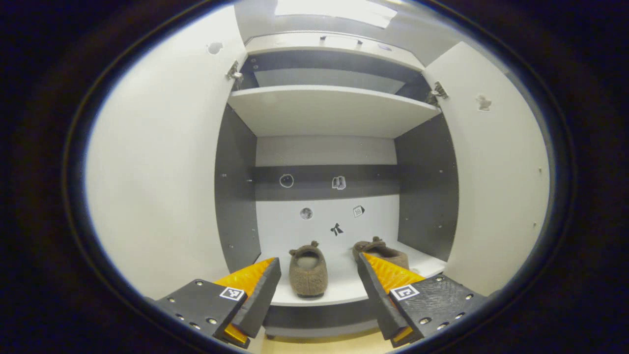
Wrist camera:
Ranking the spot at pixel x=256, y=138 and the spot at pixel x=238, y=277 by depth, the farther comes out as the spot at pixel x=256, y=138.
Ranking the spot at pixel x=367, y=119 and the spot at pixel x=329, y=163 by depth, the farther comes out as the spot at pixel x=329, y=163.
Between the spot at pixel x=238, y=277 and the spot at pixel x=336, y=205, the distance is 42 cm.
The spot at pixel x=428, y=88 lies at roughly 29 cm from the camera.
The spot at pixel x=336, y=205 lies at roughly 49 cm from the camera.
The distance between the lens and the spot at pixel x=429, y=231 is 34 cm.
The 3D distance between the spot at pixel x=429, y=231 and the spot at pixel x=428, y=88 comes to 47 cm.
